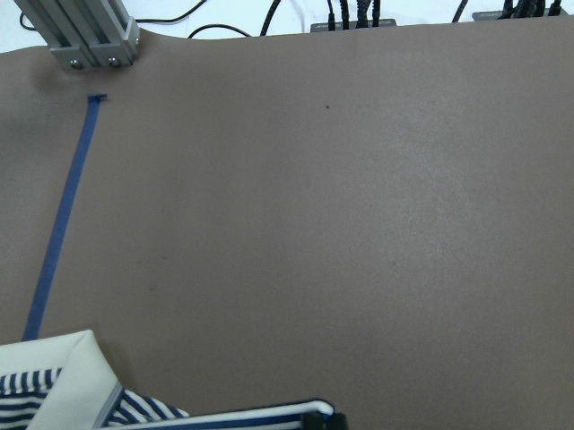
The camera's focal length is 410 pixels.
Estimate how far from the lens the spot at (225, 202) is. 28.3 cm
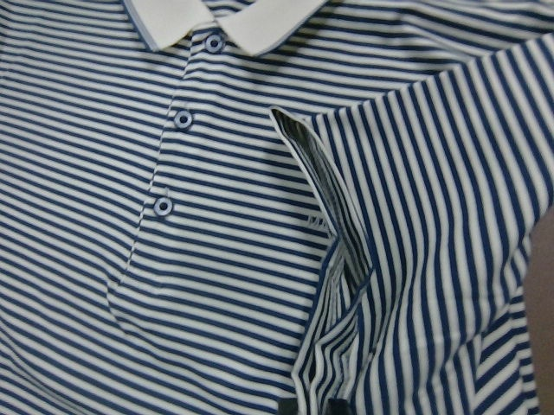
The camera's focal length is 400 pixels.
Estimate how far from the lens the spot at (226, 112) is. 22.1 cm
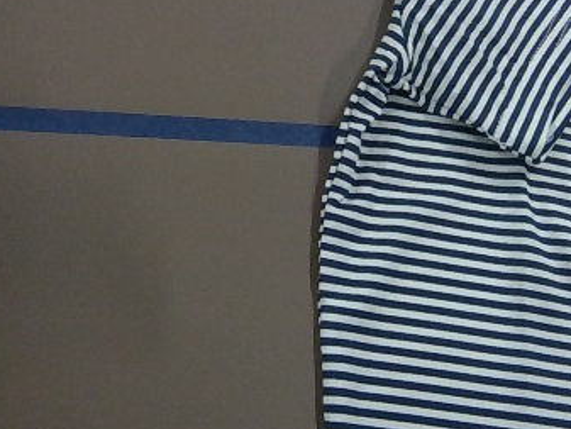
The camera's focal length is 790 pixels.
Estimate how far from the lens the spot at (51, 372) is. 29.8 cm
